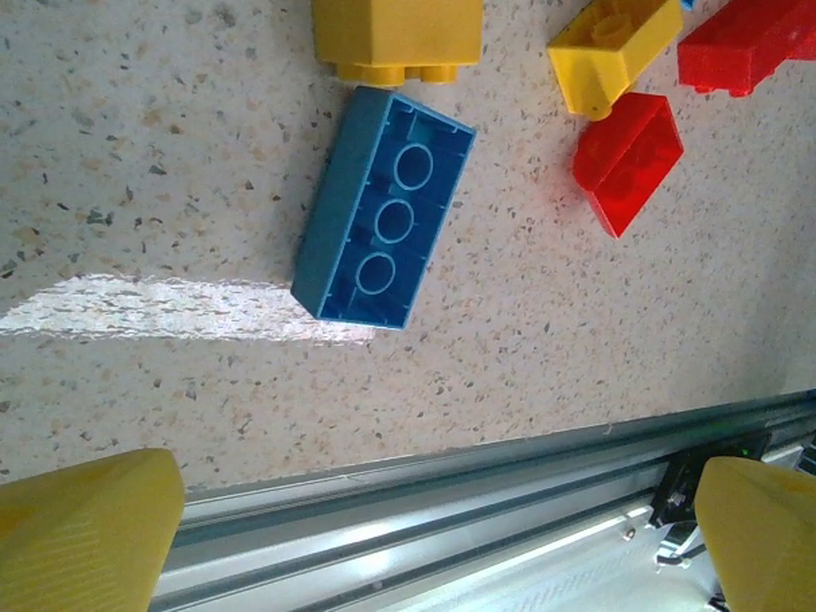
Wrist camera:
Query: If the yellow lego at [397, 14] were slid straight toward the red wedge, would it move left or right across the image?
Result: right
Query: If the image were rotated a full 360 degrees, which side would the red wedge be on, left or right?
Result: right
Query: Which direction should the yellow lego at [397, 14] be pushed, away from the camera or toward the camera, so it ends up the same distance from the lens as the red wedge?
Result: away from the camera
